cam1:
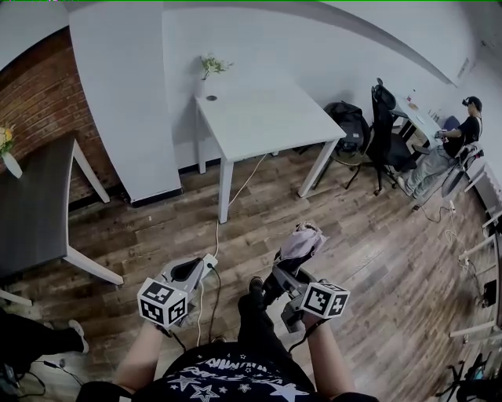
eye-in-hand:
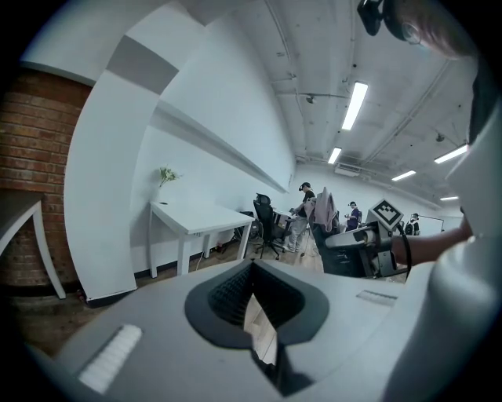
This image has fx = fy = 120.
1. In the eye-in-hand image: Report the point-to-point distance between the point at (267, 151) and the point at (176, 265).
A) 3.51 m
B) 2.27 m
B)
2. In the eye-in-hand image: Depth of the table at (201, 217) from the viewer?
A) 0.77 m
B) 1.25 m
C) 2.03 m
A)
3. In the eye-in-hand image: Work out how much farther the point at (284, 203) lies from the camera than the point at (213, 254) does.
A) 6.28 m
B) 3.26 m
B)
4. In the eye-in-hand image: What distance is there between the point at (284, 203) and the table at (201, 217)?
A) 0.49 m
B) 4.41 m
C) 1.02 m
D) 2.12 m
B)
